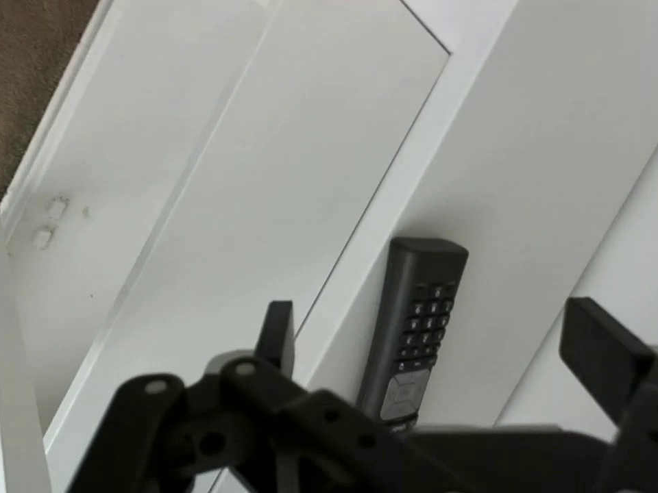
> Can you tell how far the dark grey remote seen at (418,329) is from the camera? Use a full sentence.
The dark grey remote seen at (418,329) has a depth from the camera of 30.5cm.
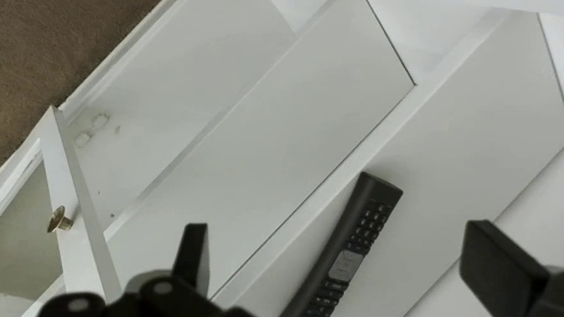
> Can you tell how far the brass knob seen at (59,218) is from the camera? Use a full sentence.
The brass knob seen at (59,218) has a depth from the camera of 60.1cm.
